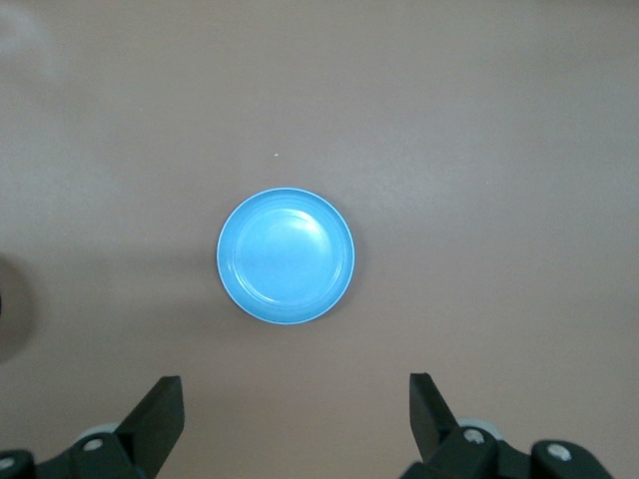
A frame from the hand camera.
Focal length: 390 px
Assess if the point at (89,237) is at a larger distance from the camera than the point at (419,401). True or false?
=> true
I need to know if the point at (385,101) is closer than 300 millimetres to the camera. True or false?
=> false
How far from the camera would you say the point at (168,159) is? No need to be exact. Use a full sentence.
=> The point at (168,159) appears at a camera distance of 573 millimetres.
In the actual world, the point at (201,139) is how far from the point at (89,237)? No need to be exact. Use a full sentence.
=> The distance of the point at (201,139) from the point at (89,237) is about 226 millimetres.
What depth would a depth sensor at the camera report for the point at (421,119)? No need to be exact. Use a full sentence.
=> The point at (421,119) is at a depth of 569 millimetres.
